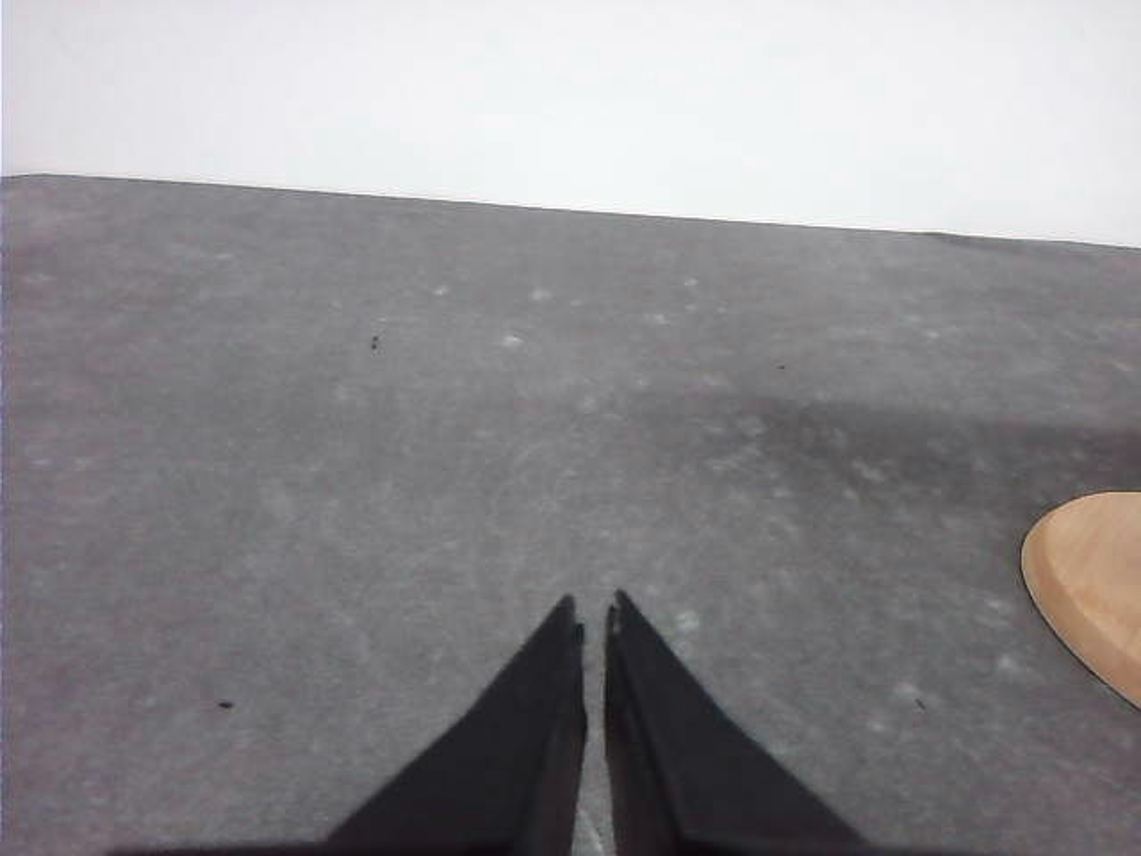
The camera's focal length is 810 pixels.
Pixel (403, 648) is 0.0 cm above the table.
